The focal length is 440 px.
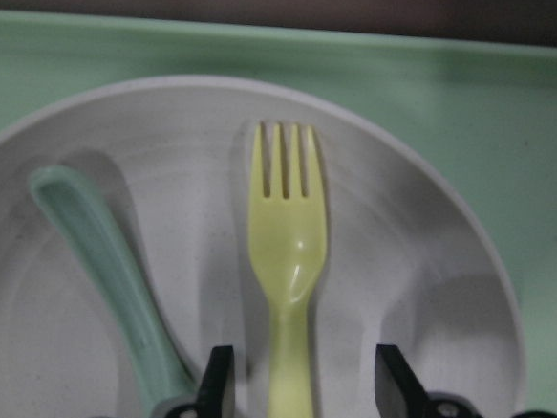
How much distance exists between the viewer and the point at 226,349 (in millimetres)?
151

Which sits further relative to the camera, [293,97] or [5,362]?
[5,362]

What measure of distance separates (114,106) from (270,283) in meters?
0.070

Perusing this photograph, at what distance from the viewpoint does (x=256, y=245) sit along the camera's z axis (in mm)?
139

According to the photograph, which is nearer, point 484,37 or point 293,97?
point 293,97

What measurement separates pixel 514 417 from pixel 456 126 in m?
0.088

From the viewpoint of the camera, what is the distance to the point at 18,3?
0.445 feet

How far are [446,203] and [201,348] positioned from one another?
0.094m

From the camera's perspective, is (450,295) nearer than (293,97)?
No

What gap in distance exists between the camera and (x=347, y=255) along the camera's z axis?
15.0 cm

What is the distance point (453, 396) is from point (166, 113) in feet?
0.362

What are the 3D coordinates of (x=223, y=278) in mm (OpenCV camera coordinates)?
(-19, 24, 150)

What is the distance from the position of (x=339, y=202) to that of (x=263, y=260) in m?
0.031

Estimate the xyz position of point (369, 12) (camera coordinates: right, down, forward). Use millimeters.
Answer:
(29, -62, 142)

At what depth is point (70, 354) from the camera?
15.3 cm

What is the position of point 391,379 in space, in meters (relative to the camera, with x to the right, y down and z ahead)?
(0.035, 0.052, 0.136)

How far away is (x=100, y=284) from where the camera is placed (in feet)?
0.468

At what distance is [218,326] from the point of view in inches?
6.05

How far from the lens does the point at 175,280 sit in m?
0.149

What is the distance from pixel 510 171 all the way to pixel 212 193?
0.101 meters

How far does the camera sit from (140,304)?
14.5 centimetres
